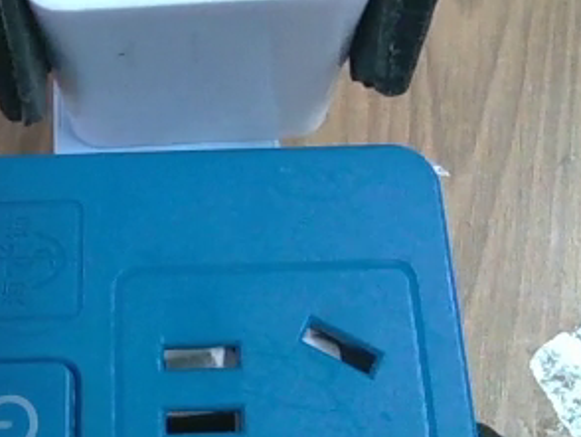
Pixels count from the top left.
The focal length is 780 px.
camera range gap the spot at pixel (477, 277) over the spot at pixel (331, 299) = 10 centimetres
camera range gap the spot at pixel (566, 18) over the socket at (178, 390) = 12 centimetres
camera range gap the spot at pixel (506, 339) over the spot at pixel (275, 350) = 9 centimetres
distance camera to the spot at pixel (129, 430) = 7 centimetres
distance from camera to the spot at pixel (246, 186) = 8 centimetres
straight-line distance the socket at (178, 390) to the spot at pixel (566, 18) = 16 centimetres
